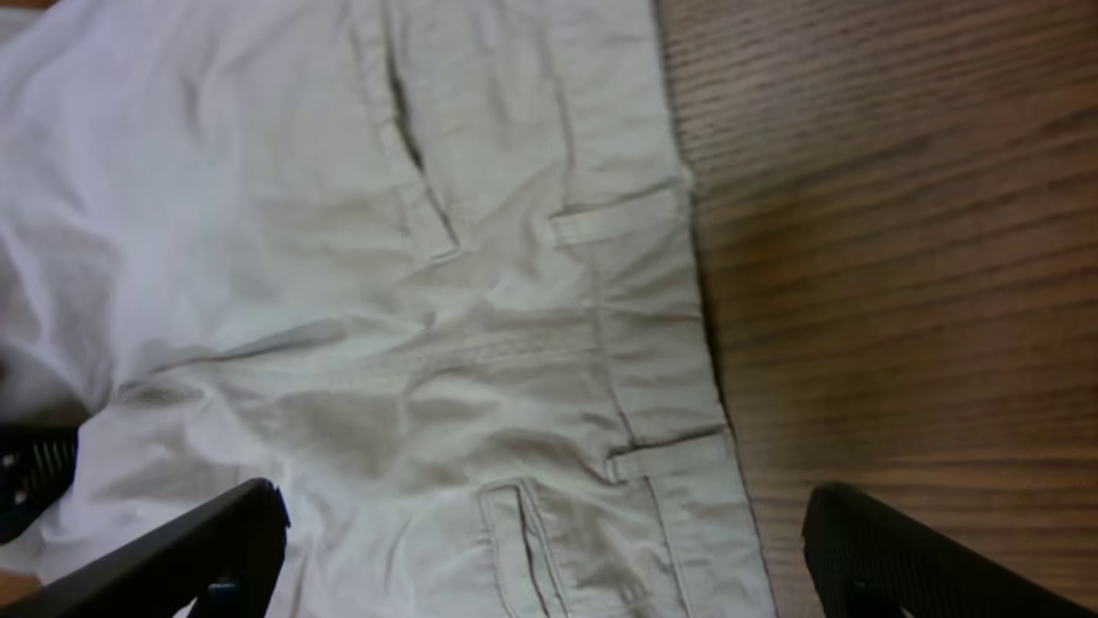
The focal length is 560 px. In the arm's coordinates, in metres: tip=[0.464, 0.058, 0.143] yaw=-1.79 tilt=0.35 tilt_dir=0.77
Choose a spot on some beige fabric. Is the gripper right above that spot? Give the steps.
Beige fabric: at (349, 256)
Where the gripper would land: (649, 309)
Gap right in the picture ≈ -0.147 m
Gap up in the picture ≈ 0.015 m
Picture right, in the arm's axes = (cos(yaw), sin(yaw)) = (cos(-1.79), sin(-1.79)) = (-0.217, -0.976)
Picture up, in the arm's axes = (-sin(yaw), cos(yaw)) = (0.976, -0.217)
Move = gap right × picture right + gap up × picture up = -0.147 × (-0.217, -0.976) + 0.015 × (0.976, -0.217) = (0.047, 0.140) m
Goal = tip + move = (0.464, 0.058) + (0.047, 0.140) = (0.511, 0.198) m
Length of the move = √(0.047² + 0.140²) = 0.148 m
Lined up (within 0.02 m)? 0.148 ≥ 0.02, so no
